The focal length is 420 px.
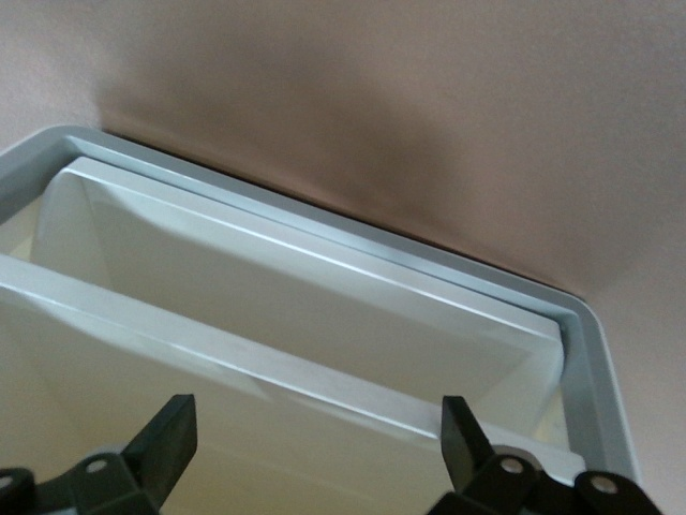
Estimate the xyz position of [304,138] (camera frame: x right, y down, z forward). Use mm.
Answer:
(-19, -55, 187)

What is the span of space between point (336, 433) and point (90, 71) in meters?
0.196

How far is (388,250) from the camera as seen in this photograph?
0.655ft

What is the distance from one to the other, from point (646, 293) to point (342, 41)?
0.584ft

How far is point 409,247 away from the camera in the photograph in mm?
202

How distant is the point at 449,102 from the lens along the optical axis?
0.519 feet

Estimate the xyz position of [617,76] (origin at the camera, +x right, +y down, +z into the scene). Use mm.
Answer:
(90, -62, 137)

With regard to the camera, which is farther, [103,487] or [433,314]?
[433,314]

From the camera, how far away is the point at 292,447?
0.603 ft

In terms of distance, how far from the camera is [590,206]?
0.565 ft

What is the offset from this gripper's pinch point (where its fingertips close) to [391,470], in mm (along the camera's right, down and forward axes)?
(30, 26, 11)

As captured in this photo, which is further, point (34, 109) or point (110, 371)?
point (34, 109)

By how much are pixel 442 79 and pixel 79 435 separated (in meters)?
0.288

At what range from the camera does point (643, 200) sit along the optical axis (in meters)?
0.164

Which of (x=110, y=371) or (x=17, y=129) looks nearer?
(x=110, y=371)

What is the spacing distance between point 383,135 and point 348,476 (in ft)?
0.506

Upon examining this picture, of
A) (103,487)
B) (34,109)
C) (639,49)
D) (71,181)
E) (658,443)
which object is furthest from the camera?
(658,443)

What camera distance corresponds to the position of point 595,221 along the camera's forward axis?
0.176 meters

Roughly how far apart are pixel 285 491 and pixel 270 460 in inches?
1.62

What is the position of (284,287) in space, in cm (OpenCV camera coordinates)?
(-3.2, 1.3, 21.6)

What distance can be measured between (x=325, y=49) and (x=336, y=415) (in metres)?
0.137

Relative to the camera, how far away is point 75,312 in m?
0.151

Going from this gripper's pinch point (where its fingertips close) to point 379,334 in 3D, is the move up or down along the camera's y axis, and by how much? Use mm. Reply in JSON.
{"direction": "up", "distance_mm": 24}

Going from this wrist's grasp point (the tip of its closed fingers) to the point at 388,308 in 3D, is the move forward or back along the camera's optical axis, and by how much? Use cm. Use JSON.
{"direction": "forward", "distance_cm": 4.4}

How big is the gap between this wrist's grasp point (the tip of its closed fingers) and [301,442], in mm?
22

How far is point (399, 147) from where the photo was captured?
177 mm

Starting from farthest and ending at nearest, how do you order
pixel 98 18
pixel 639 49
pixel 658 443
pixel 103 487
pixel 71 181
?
pixel 658 443
pixel 71 181
pixel 98 18
pixel 639 49
pixel 103 487
